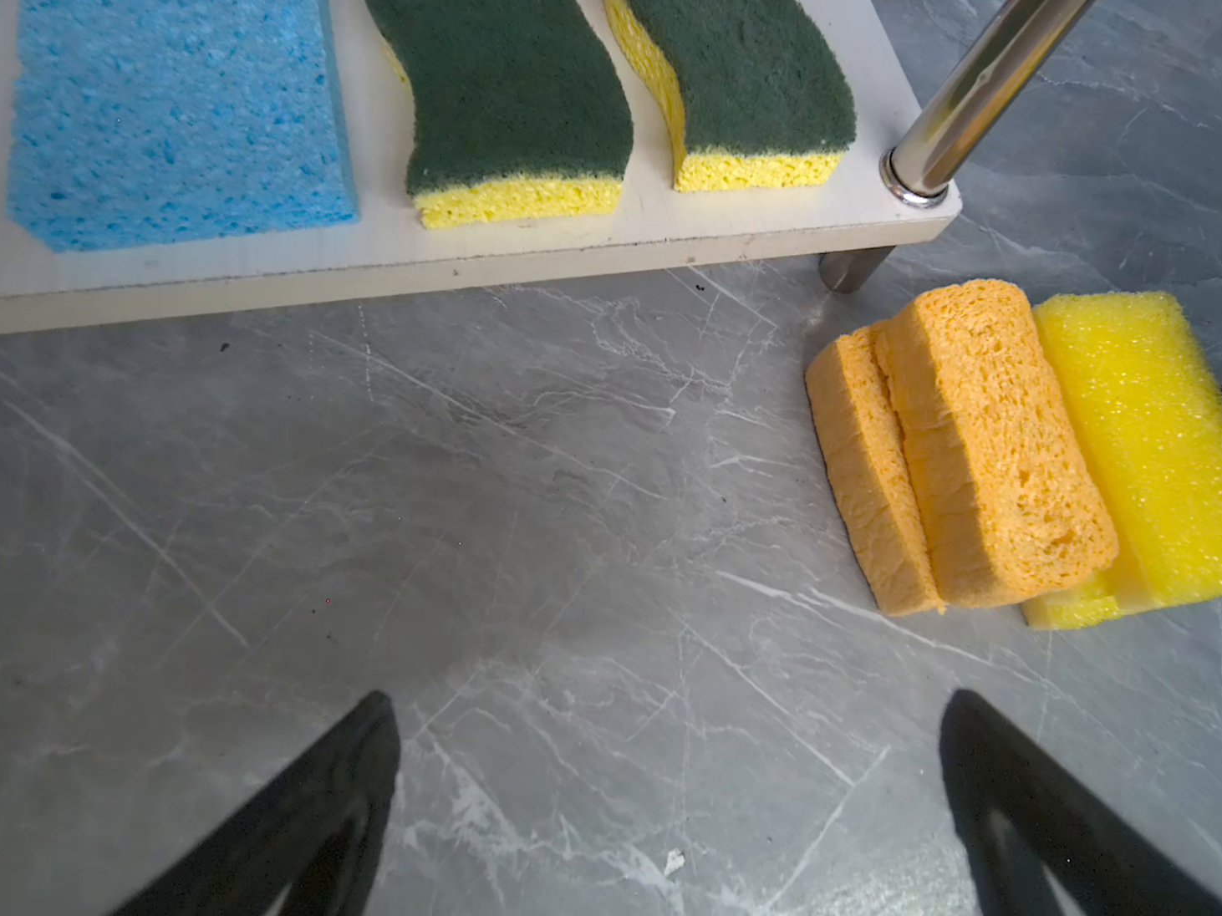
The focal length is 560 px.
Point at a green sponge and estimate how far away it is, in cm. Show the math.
Pixel: (522, 116)
Edge pixels: (406, 81), (597, 36)
Size in the image = √((597 − 406)² + (81 − 36)²) = 196 px
True size ≈ 6.4 cm
Distance from the camera = focal length × true size / size in the image = 560 × 6.4 / 196 = 18.3 cm
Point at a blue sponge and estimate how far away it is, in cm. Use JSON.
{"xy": [177, 99], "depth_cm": 15.9}
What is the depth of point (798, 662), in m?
0.22
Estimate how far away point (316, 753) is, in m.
0.08
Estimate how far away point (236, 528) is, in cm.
19.7
